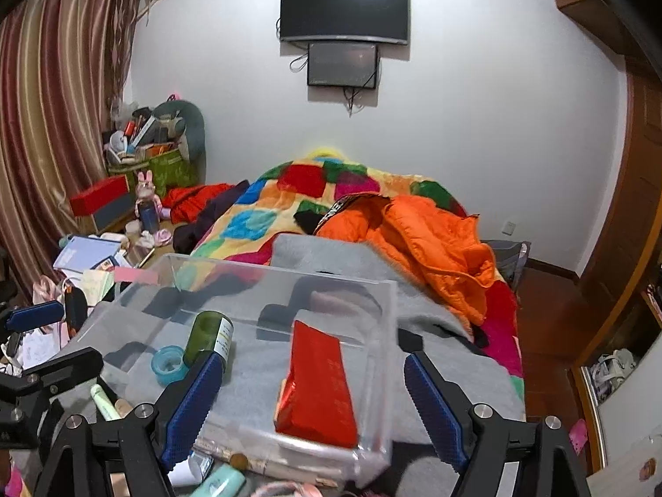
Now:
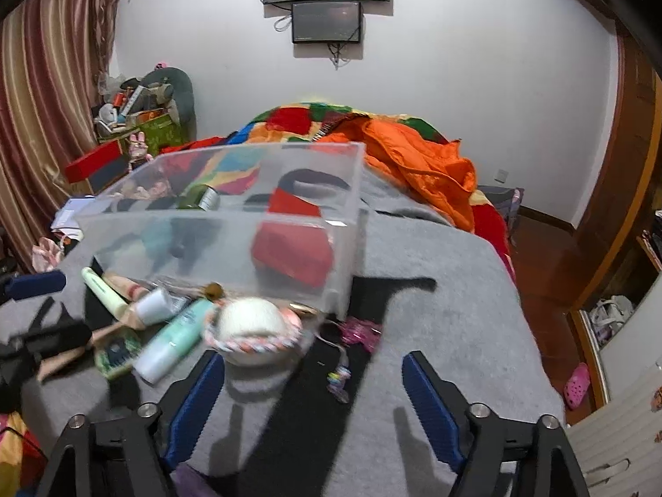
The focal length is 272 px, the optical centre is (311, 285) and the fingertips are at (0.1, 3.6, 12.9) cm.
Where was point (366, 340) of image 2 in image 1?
out of view
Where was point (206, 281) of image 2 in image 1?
[228, 442]
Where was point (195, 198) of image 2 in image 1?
[209, 332]
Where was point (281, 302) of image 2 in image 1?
[305, 478]
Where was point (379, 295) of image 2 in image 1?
[396, 461]
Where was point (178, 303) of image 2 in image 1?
[203, 464]
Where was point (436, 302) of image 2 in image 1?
[448, 470]
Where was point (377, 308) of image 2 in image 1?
[393, 478]
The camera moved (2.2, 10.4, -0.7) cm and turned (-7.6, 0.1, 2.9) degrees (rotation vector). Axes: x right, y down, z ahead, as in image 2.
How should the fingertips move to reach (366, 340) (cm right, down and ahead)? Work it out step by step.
In image 1: out of view, so can't triangulate
Depth ≈ 16.5 cm
Right of the camera ≈ 3.5 cm
Down from the camera ≈ 3.5 cm
Offset = (right, down, depth) - fingertips = (3.5, 3.5, 16.5) - (0.1, 3.6, 12.9) = (3.4, -0.1, 3.6) cm
Between the fingers? no
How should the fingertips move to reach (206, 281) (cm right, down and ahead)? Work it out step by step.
In image 1: (228, 442)
Lens distortion: too large to triangulate
Depth ≈ 19.4 cm
Right of the camera ≈ -7.9 cm
Down from the camera ≈ -0.2 cm
Offset = (right, down, depth) - fingertips = (-7.9, -0.2, 19.4) - (0.1, 3.6, 12.9) = (-8.0, -3.8, 6.5) cm
Between the fingers? no
